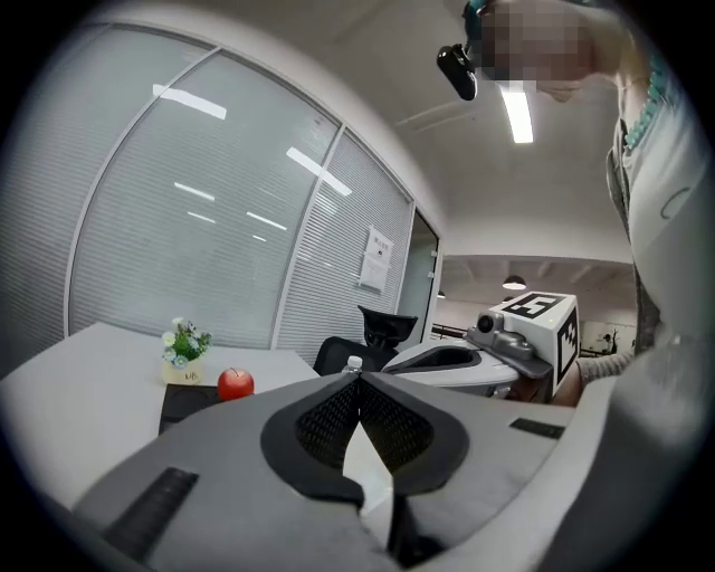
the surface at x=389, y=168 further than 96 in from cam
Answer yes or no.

no

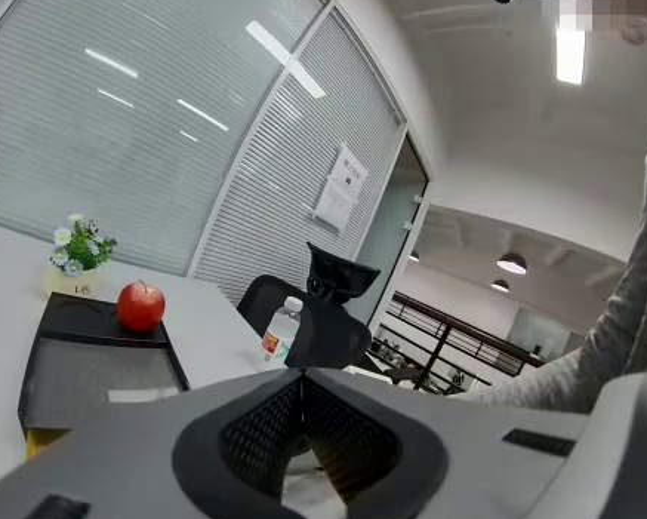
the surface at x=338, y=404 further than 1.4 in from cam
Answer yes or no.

yes

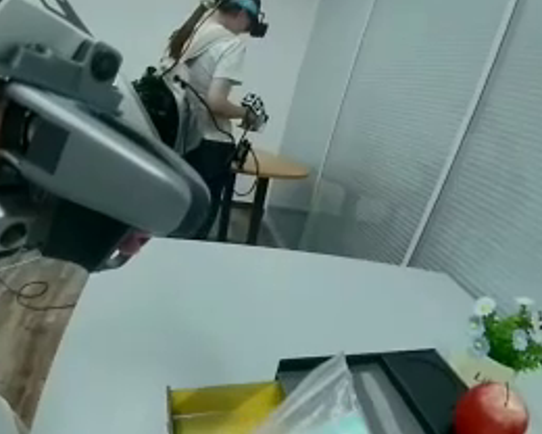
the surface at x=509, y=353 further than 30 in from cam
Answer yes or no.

no

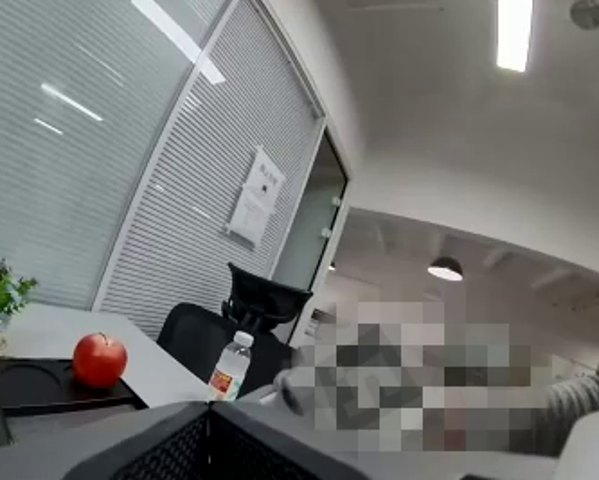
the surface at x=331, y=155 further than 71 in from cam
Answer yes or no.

yes

